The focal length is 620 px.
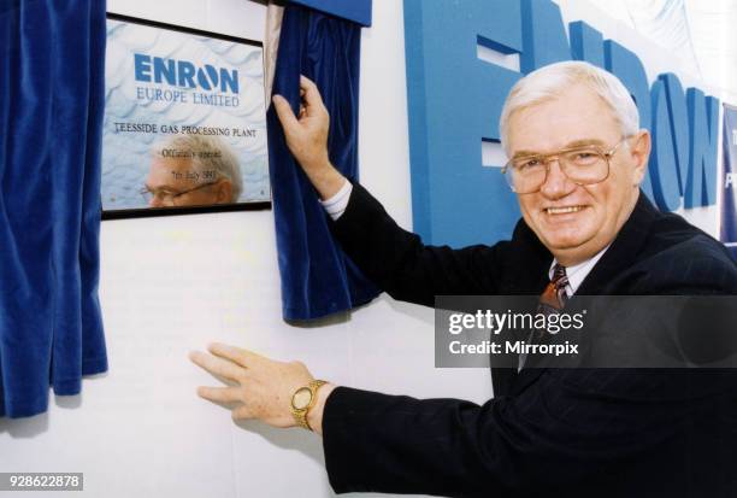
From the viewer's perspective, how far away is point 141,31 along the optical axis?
3.52 feet

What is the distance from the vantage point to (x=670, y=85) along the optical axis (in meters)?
3.22

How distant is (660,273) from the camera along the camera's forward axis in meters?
0.97

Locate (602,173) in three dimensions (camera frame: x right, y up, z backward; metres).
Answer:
(0.43, 0.14, -1.13)

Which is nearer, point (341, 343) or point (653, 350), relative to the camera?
point (653, 350)

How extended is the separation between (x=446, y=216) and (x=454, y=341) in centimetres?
42

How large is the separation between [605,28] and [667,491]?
7.77 ft

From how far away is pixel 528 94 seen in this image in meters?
1.15

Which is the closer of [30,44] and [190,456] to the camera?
[30,44]

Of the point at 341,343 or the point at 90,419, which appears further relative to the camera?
the point at 341,343

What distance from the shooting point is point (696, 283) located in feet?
3.08

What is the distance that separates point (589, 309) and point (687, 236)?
21 cm

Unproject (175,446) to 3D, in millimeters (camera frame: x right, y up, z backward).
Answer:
(-365, -373, -1161)

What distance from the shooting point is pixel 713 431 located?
99cm

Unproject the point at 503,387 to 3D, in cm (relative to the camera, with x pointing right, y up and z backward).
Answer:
(29, -29, -130)

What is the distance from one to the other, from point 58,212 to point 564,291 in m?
0.92

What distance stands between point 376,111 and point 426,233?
341 millimetres

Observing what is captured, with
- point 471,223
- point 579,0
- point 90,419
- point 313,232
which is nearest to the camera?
point 90,419

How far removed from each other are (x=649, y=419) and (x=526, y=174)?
0.50 metres

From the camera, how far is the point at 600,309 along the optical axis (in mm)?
1038

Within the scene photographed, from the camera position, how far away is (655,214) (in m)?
1.16

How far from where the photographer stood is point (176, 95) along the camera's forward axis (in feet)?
3.70

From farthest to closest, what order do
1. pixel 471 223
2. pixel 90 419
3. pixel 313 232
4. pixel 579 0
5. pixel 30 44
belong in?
pixel 579 0 → pixel 471 223 → pixel 313 232 → pixel 90 419 → pixel 30 44
